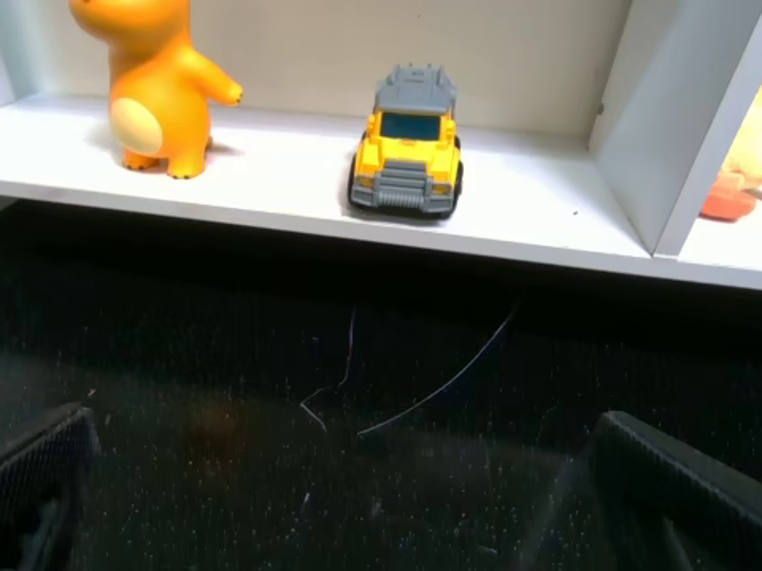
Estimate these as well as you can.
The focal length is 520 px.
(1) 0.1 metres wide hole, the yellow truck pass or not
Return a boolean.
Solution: true
